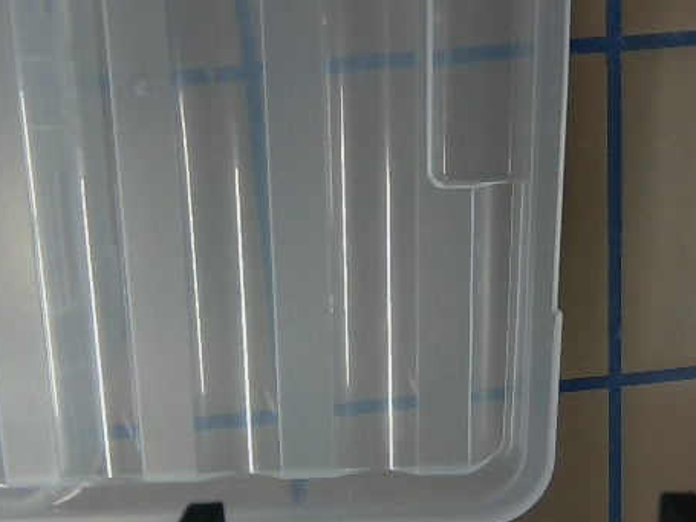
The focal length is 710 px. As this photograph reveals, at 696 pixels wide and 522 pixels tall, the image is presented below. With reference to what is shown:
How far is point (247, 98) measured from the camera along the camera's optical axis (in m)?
0.413

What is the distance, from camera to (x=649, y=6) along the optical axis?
45.9cm

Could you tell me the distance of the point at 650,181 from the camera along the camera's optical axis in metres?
0.484

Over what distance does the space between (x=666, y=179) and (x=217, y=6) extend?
1.040 feet

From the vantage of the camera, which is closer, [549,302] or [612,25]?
[549,302]

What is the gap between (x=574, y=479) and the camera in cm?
53.2

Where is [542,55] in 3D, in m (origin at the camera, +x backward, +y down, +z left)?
(-0.286, -0.084, -0.079)

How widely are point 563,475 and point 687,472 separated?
97 millimetres

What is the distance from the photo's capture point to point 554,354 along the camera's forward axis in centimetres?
30.5

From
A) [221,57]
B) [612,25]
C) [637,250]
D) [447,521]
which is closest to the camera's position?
[447,521]

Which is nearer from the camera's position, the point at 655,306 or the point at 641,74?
the point at 641,74

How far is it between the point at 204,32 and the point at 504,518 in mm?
302

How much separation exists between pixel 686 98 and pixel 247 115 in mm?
295

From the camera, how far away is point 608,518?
0.540 metres

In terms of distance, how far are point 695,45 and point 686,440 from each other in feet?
0.947

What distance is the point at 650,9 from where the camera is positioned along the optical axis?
459 millimetres

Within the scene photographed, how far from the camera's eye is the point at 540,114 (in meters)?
0.292

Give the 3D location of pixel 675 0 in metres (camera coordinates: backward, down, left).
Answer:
(-0.458, -0.172, -0.216)

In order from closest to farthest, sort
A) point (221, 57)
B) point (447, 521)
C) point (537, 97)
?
point (537, 97) < point (447, 521) < point (221, 57)

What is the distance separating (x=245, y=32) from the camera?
0.409m

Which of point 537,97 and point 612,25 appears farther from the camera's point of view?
point 612,25

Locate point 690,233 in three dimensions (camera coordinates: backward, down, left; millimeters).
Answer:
(-492, -20, -243)

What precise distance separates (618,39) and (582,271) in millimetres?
160
